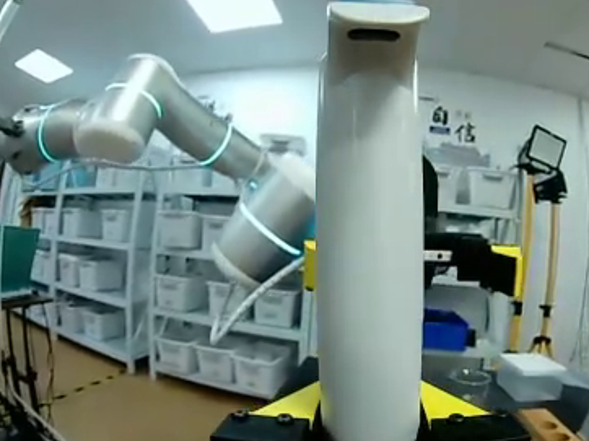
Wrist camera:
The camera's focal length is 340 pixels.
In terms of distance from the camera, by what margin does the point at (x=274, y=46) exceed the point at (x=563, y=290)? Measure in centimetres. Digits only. 64
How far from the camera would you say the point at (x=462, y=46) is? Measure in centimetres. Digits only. 209
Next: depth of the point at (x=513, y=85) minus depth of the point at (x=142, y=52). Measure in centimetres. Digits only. -46
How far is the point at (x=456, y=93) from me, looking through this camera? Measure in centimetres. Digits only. 240
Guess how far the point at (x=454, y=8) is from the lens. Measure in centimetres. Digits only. 173
